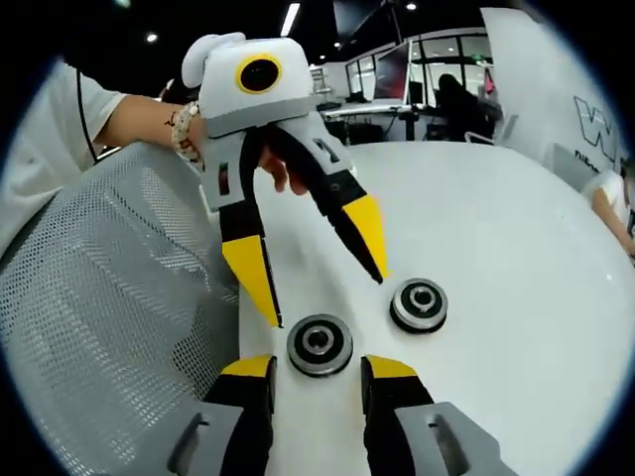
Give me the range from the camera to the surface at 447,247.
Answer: Approx. 7.7 in
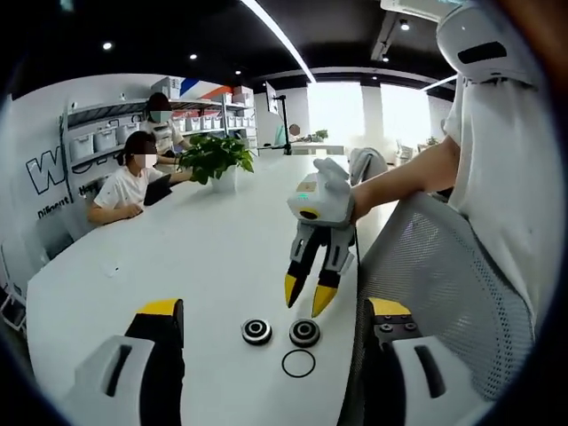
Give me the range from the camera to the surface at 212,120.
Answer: Approx. 119.6 in
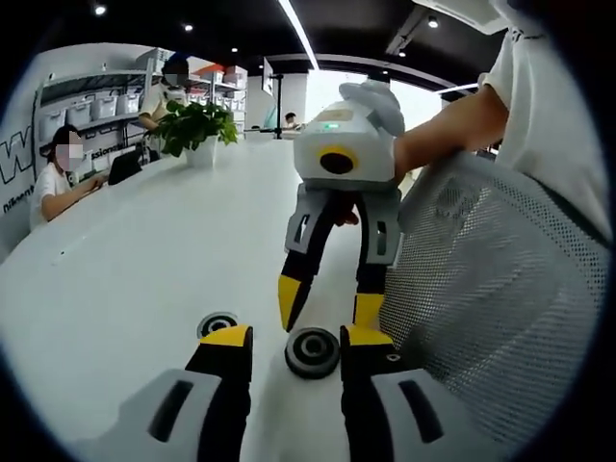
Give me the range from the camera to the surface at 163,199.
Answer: Approx. 16.8 in
